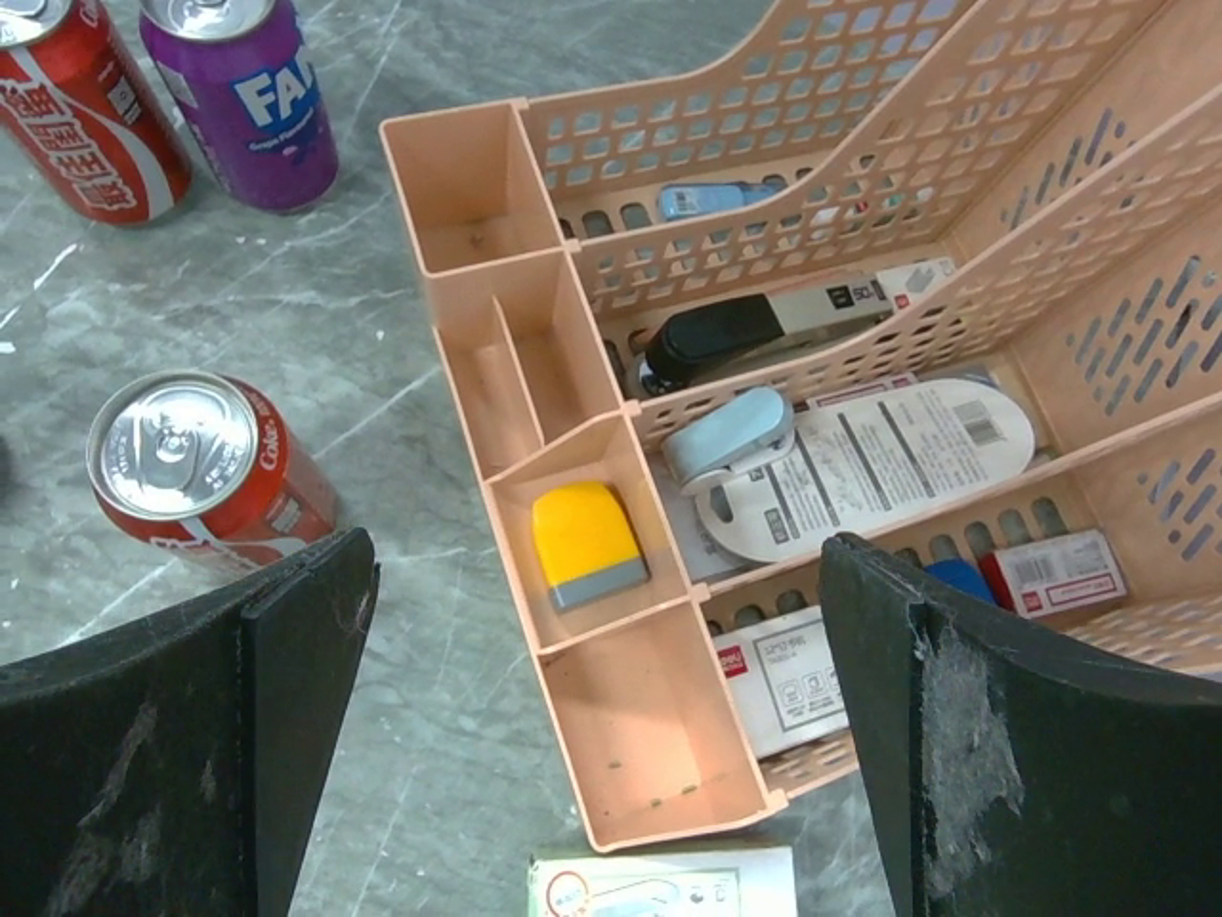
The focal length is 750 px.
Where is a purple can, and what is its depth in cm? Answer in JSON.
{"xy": [231, 58], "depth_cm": 31.3}
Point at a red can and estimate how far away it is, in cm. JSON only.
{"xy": [201, 472], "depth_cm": 25.1}
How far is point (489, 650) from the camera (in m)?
0.358
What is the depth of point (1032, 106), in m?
0.349
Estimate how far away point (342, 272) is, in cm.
40.6
